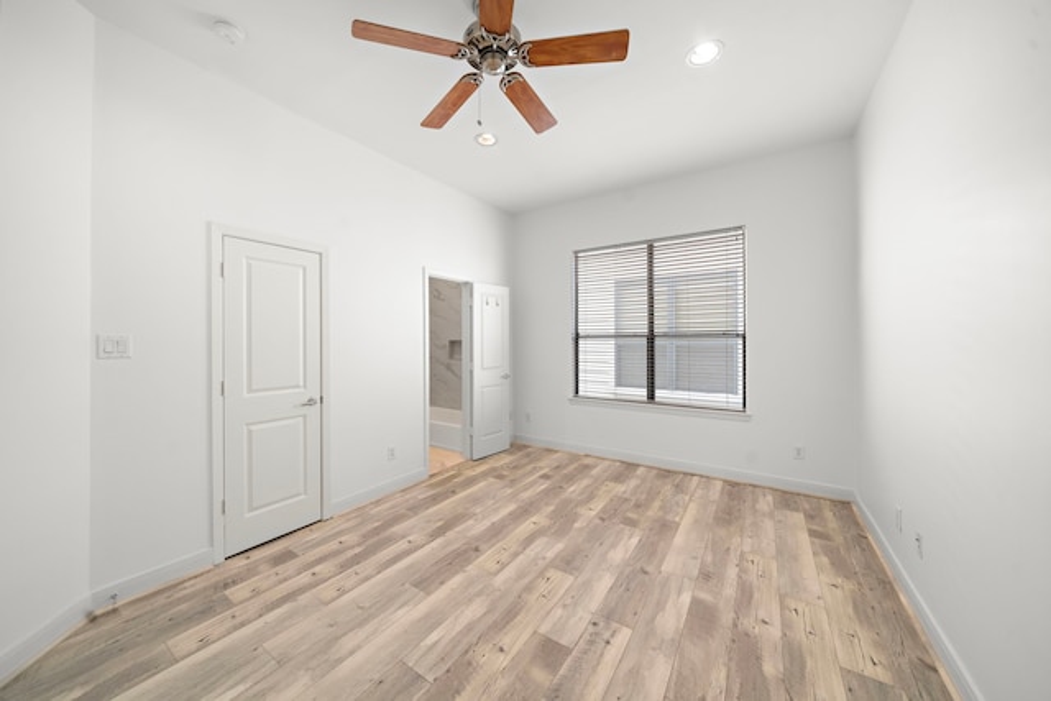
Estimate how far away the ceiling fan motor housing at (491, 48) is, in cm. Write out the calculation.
Opposite edges: (460, 50), (524, 50)
Physical size ≈ 30.5 cm
Size in the image = 524 - 460 = 64 px
Focal length ≈ 380 px
Depth = focal length × physical size / size in the image = 380 × 30.5 / 64 = 181.1 cm
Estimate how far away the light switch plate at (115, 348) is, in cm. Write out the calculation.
Opposite edges: (95, 346), (130, 346)
Physical size ≈ 18.5 cm
Size in the image = 130 - 95 = 35 px
Depth = focal length × physical size / size in the image = 380 × 18.5 / 35 = 200.9 cm
